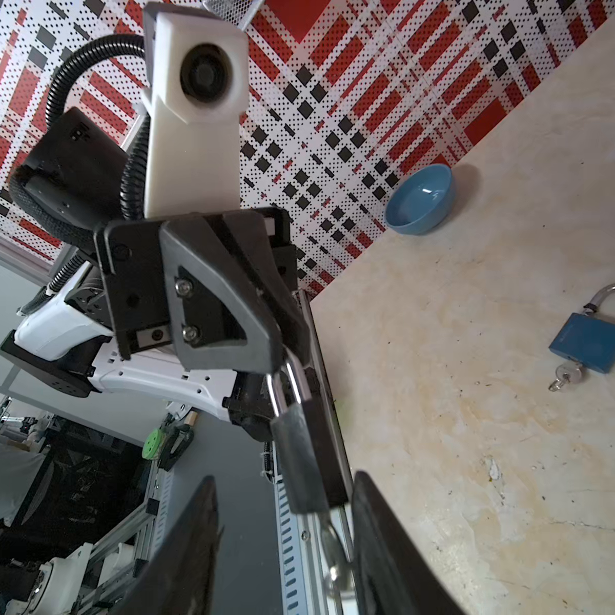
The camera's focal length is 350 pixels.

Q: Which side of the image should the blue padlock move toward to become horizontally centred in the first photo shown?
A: left
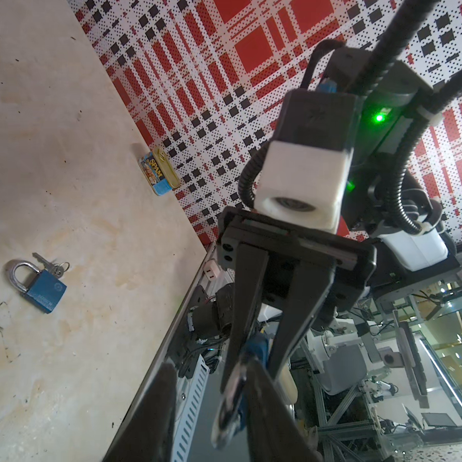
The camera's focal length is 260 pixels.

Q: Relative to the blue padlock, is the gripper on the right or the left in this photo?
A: right
